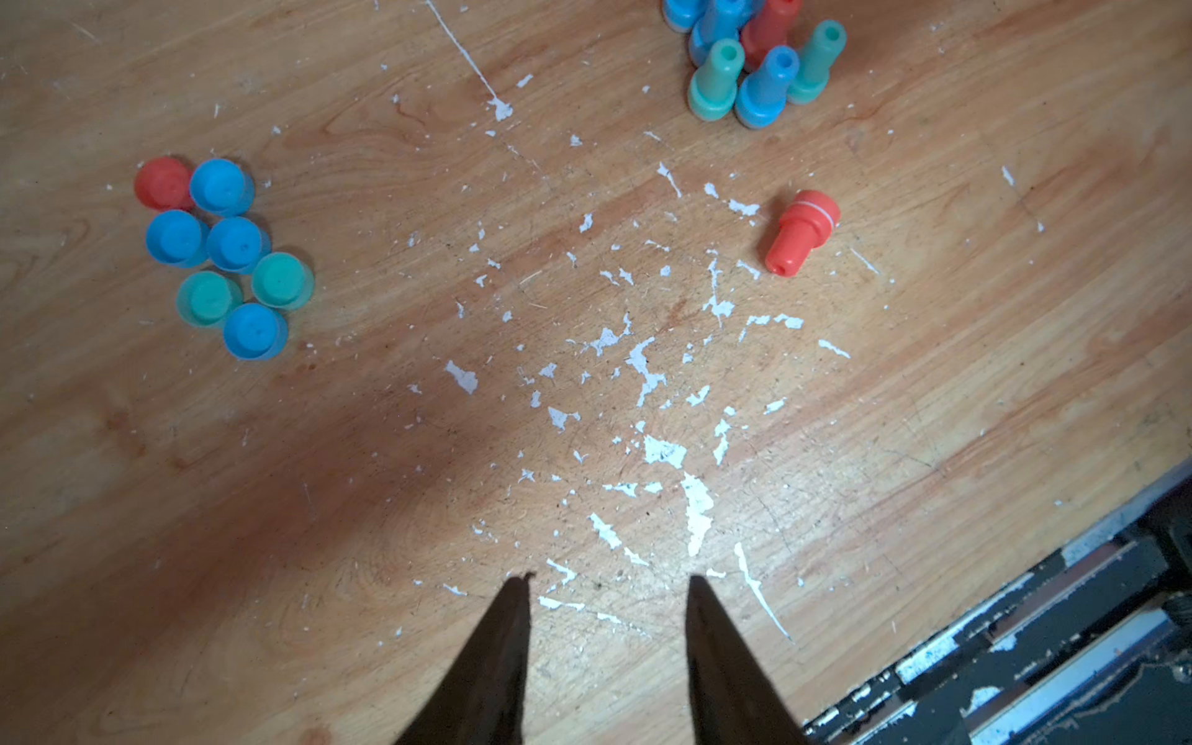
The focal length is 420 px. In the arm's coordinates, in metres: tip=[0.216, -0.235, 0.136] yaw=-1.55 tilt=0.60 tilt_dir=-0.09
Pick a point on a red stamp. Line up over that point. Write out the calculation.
Red stamp: at (803, 233)
Going straight down, the gripper lands at: (586, 496)
Error right in the picture: about 0.113 m
Error up in the picture: about 0.127 m
Picture right, in the arm's axes = (cos(yaw), sin(yaw)) = (cos(-1.55), sin(-1.55)) = (0.021, -1.000)
Picture up, in the arm's axes = (-sin(yaw), cos(yaw)) = (1.000, 0.021)
Move = error right * picture right + error up * picture up = 0.113 * (0.021, -1.000) + 0.127 * (1.000, 0.021) = (0.129, -0.110) m
New position = tip + move = (0.216, -0.235) + (0.129, -0.110) = (0.345, -0.345) m
Length of the move = sqrt(0.129^2 + (-0.110)^2) = 0.170 m
Already lined up (within 0.02 m)? 0.170 >= 0.02, so no
